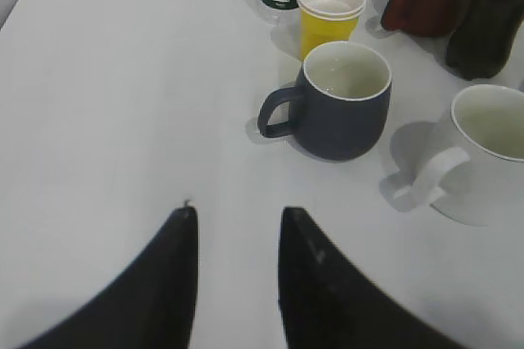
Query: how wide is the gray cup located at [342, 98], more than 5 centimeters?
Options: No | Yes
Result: Yes
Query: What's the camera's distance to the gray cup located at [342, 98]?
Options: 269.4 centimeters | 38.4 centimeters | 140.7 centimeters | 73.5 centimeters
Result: 38.4 centimeters
